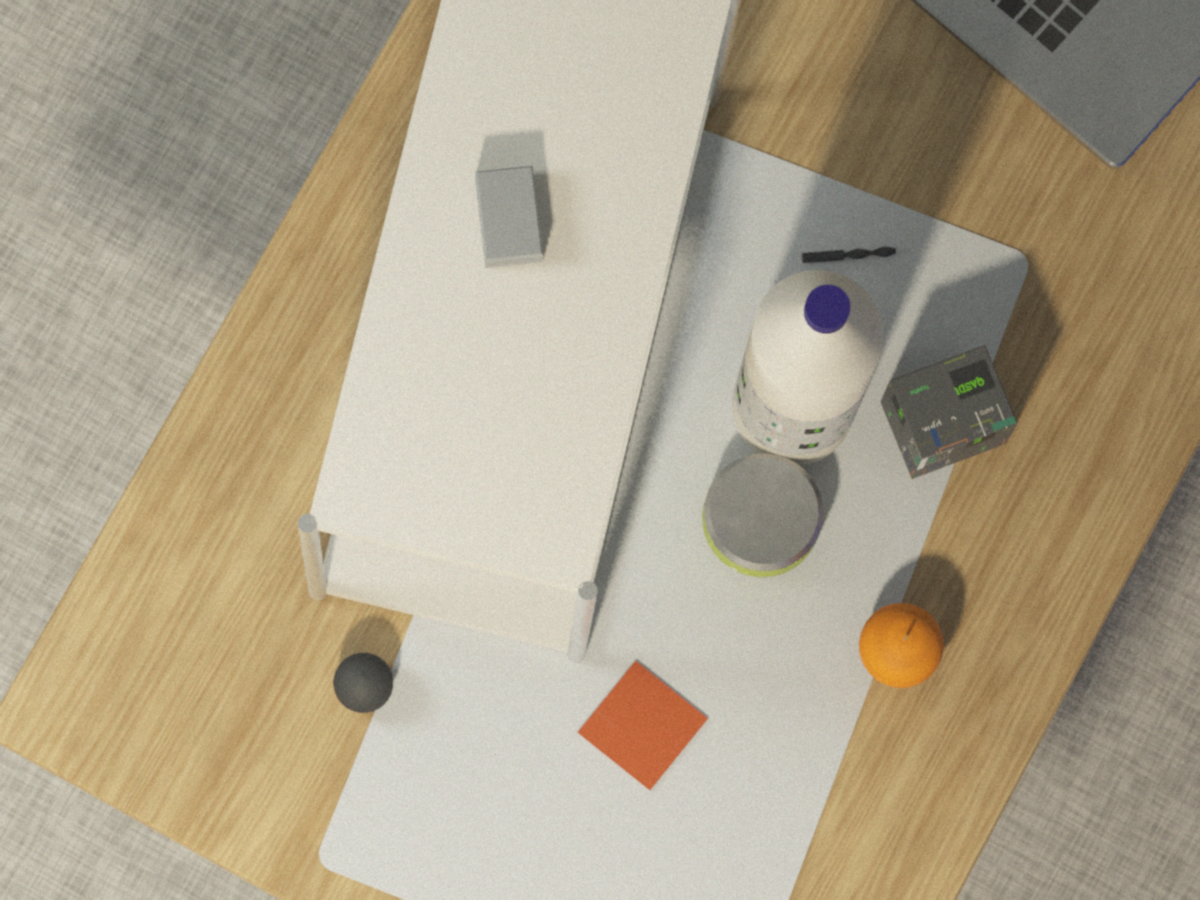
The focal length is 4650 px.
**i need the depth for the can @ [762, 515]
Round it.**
3.3 m

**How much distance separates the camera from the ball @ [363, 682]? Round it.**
3.3 m

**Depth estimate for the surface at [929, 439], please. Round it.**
3.3 m

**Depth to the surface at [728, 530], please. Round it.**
3.3 m

